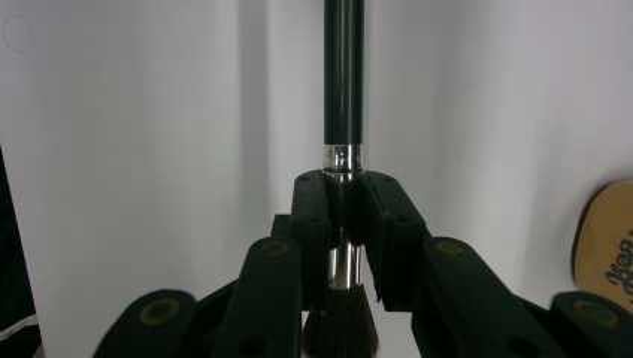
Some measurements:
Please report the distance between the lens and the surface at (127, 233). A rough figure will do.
16 cm.
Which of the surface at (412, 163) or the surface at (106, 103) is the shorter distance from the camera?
The surface at (106, 103).
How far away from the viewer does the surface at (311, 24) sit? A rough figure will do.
15 cm.
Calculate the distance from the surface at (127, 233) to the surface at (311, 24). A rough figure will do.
13 cm.
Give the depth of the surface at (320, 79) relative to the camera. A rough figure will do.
16 cm.
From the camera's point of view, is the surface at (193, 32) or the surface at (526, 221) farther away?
The surface at (526, 221).
